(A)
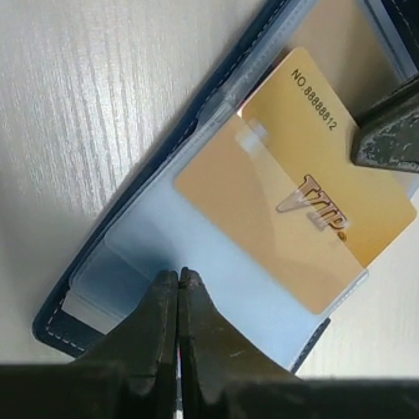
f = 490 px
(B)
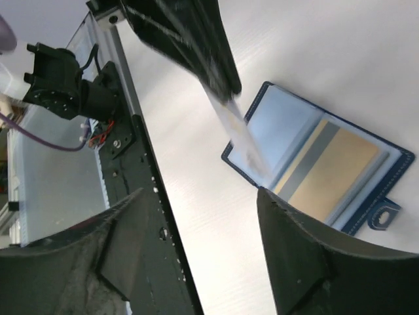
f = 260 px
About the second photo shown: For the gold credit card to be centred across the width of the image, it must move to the left.
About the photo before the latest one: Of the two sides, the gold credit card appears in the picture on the right.
